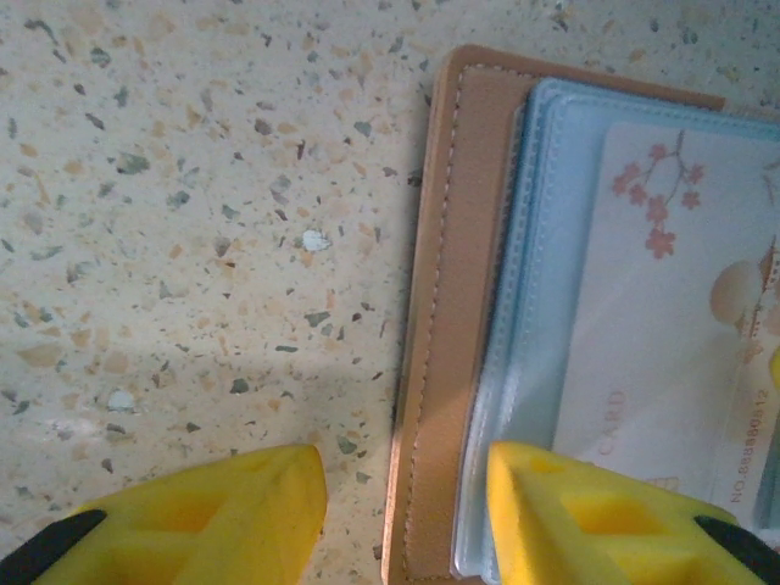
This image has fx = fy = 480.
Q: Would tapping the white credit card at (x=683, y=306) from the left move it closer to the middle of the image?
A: No
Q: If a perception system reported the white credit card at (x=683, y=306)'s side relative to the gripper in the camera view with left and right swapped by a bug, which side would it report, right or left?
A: Left
